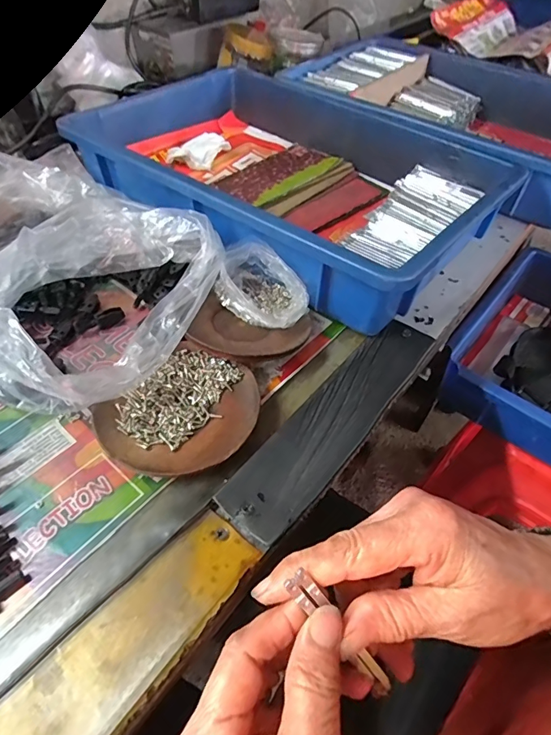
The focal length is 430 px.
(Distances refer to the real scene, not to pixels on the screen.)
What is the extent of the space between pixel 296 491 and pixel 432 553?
0.360ft

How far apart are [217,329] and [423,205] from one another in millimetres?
287

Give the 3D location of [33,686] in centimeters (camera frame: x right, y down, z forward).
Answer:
(-12.1, 16.0, 21.8)

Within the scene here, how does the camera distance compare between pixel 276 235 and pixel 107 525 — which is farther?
pixel 276 235

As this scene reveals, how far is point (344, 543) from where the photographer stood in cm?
19.3

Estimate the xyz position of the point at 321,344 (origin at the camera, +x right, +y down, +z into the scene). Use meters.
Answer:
(0.040, -0.020, 0.380)

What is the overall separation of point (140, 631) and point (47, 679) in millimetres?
48

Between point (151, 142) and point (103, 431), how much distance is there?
441mm

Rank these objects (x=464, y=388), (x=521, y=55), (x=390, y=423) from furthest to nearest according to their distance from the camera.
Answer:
(x=390, y=423) > (x=521, y=55) > (x=464, y=388)

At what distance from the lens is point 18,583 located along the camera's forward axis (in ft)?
0.80

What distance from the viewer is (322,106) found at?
564mm

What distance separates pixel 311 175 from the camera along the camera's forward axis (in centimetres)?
52.8

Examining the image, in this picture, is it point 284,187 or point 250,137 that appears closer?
point 284,187

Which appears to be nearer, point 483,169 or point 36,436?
point 36,436

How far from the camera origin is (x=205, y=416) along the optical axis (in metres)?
0.32

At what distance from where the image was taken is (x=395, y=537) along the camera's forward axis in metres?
0.19

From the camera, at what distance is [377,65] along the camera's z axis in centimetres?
67.3

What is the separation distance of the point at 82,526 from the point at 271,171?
0.45 m

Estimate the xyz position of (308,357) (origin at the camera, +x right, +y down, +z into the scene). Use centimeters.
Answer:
(2.8, -0.9, 36.9)

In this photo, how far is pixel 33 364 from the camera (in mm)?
273

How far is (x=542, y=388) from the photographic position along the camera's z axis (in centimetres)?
46.0

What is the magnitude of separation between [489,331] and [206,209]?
417mm

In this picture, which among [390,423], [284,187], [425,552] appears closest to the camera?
[425,552]
